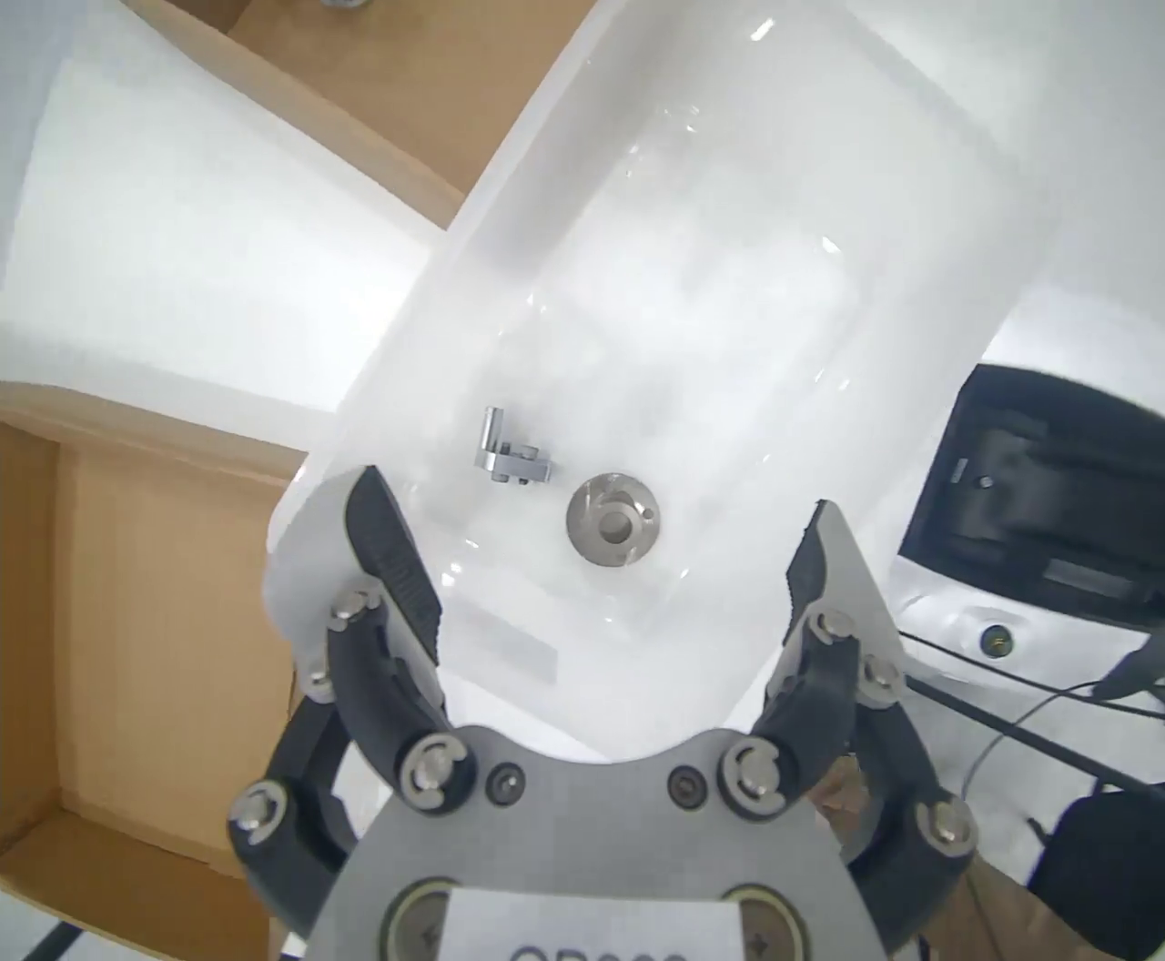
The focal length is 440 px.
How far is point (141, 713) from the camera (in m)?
0.265
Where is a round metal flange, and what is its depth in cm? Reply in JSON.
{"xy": [612, 515], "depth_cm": 25.5}
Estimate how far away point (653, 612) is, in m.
0.272
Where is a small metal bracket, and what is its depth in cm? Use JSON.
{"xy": [507, 461], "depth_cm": 23.6}
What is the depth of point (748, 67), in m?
0.227
